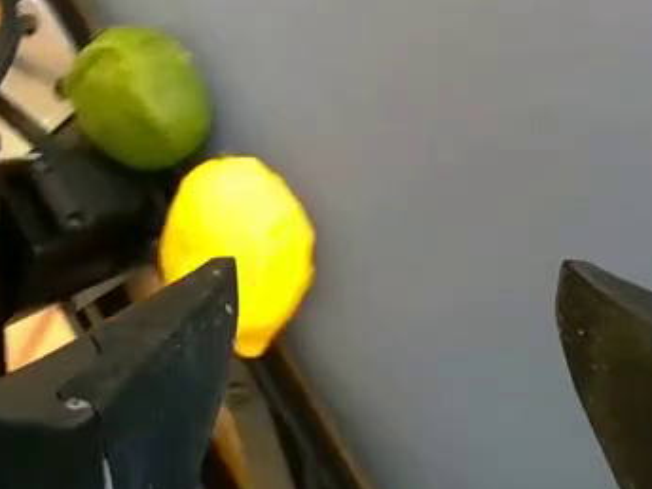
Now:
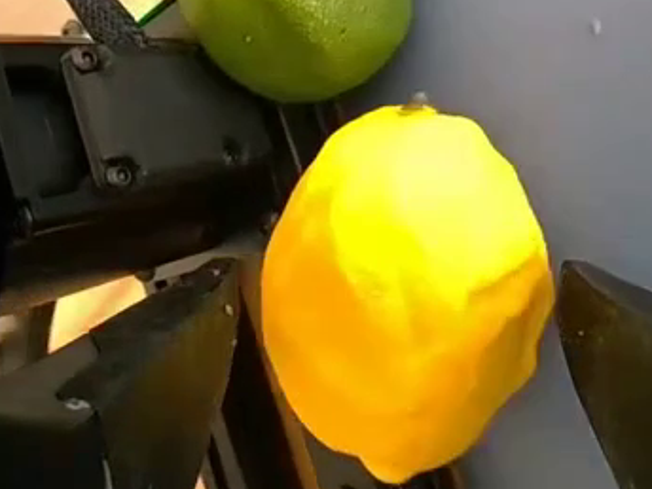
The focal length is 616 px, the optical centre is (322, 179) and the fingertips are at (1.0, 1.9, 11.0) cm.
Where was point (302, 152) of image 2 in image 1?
[161, 197]
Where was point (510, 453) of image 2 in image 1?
[330, 326]
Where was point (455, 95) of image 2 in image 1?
[243, 151]
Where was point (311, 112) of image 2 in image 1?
[160, 177]
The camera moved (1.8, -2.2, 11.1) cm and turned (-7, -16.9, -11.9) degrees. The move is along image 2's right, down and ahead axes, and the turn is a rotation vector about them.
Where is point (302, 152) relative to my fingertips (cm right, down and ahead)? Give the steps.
Match in image 1: (161, 197)
Lens distortion: small
Without the rotation = (161, 197) rotated by (7, 16.9, 11.9) degrees = (352, 108)
Shift in x = 352 - 302 = 50 px
Pixels from centre = 352 - 322 = 30 px
Depth = (focal length * move right - pixels from centre * move ahead) / shift = (616 * 1.8 - 30 * 11.1) / 50 = (1108.8 - 333) / 50 = 775.8 / 50 = 15.5 cm
Right of the camera = (x - centre x) * depth / focal length = (302 - 322) * 15.5 / 616 = -0.5 cm
Down from the camera = (y - centre y) * depth / focal length = (152 - 179) * 15.5 / 616 = -0.7 cm
Offset = (right, down, depth) - fingertips = (-0.5, -0.7, 15.5) - (1.0, 1.9, 11.0) = (-1.5, -2.6, 4.5) cm
Would the fingertips close on that exact spot? no
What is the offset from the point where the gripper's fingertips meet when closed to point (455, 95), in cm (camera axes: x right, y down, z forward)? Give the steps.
Match in image 1: (243, 151)
Lens distortion: small, but there's too little parallax to triangulate reliably
Depth ~ 14.0 cm
Right of the camera = (x - centre x) * depth / focal length = (455 - 322) * 14.0 / 616 = 3.0 cm
Down from the camera = (y - centre y) * depth / focal length = (95 - 179) * 14.0 / 616 = -1.9 cm
Offset = (right, down, depth) - fingertips = (3.0, -1.9, 14.0) - (1.0, 1.9, 11.0) = (2.0, -3.8, 3.0) cm
Would the fingertips close on that exact spot? no
